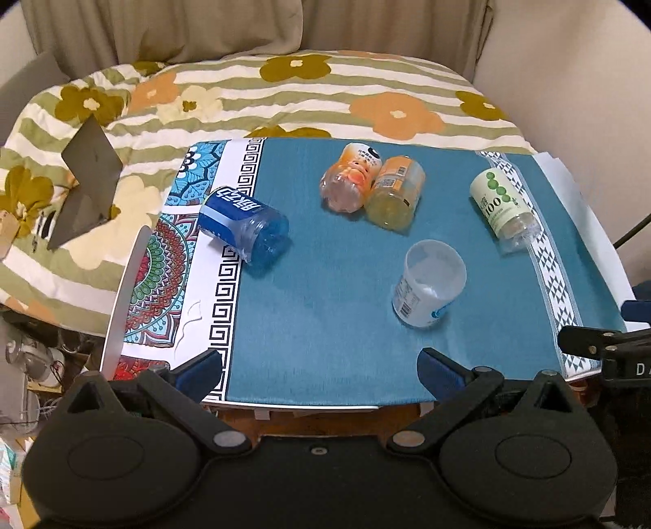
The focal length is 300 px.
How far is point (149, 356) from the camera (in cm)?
28.3
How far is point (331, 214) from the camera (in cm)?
38.1
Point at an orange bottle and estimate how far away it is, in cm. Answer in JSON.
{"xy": [352, 183], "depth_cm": 33.4}
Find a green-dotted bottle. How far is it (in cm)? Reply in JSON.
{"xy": [503, 208], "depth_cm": 33.4}
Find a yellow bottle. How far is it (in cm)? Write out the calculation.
Position in the image: (395, 197)
Endpoints: (373, 183), (418, 202)
Span in the image = sqrt((418 - 373)^2 + (202 - 183)^2) = 49 px
Physical span ≈ 5.7 cm
Depth = focal length * physical span / span in the image = 300 * 5.7 / 49 = 34.9 cm
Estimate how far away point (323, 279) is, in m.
0.34
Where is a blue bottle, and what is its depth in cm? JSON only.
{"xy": [244, 224], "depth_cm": 29.6}
